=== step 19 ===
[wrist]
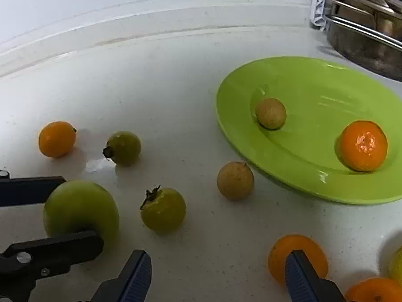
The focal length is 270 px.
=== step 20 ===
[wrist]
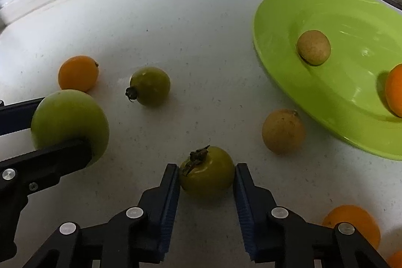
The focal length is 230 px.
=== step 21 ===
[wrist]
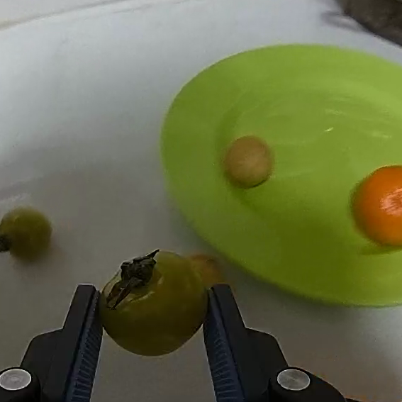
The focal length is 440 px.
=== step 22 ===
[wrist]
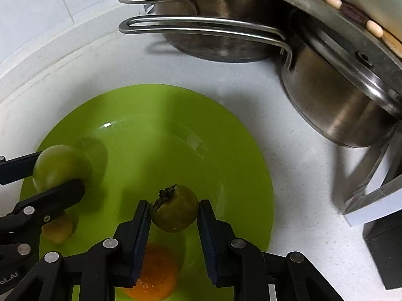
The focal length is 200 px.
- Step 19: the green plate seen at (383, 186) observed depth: 18.2 cm.
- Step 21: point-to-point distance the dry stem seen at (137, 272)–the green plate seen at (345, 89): 25.8 cm.
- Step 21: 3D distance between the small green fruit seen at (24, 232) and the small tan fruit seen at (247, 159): 12.4 cm.
